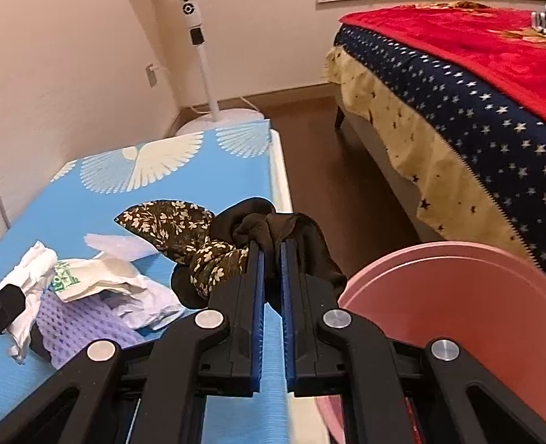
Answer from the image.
distance from camera to the round pink plastic bin near (487,306): 32.6 cm.
distance from camera to the dark floral fabric scrunchie near (213,247): 15.6 cm.
distance from camera to the spot at pixel (69,243): 43.9 cm.
distance from camera to the spot at pixel (450,22): 64.0 cm.
distance from camera to the spot at pixel (463,212): 41.4 cm.
